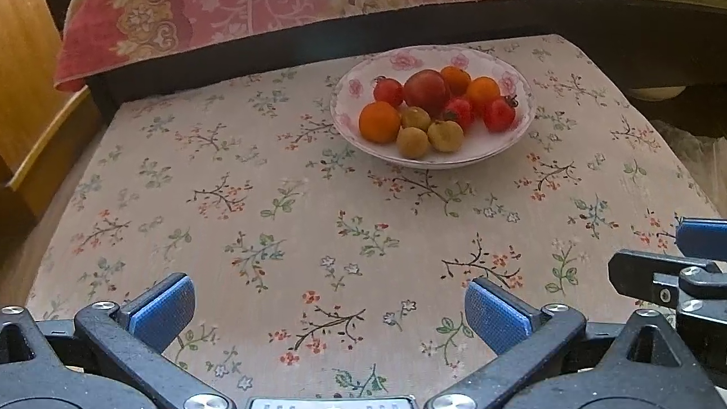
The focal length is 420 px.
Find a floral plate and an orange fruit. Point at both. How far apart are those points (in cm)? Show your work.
Floral plate: pixel (353, 92), depth ≈ 39.7 cm
Orange fruit: pixel (378, 119), depth ≈ 34.5 cm
Offset in the image plane ≈ 3.9 cm
Depth offset = 39.7 − 34.5 = 5.2 cm
Distance = √(offset in the image plane² + depth offset²) = √(3.9² + 5.2²) = 6.5 cm
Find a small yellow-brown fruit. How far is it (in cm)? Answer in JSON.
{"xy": [447, 137], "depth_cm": 32.4}
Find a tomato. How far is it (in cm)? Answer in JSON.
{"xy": [497, 114], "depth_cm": 32.9}
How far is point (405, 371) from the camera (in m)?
0.23
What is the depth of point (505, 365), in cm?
6.9
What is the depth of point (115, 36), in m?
0.44
